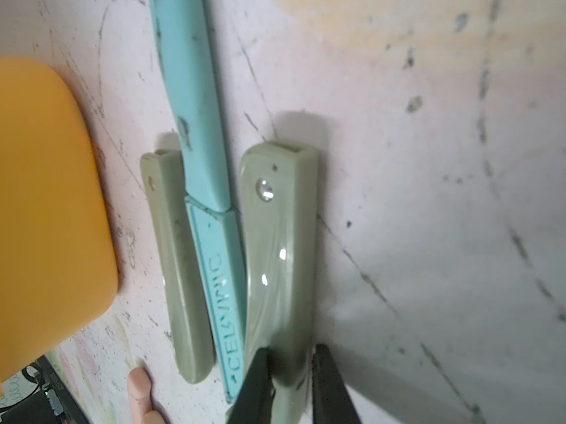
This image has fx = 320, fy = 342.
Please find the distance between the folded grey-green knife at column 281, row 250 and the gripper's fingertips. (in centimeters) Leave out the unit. 3.7
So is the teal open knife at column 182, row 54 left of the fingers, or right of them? left
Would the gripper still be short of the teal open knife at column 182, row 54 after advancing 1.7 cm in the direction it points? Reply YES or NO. YES.
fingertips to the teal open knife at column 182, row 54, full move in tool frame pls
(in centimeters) left by 3.0, up by 7.9 and forward by 3.1
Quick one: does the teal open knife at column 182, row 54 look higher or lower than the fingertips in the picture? Higher.
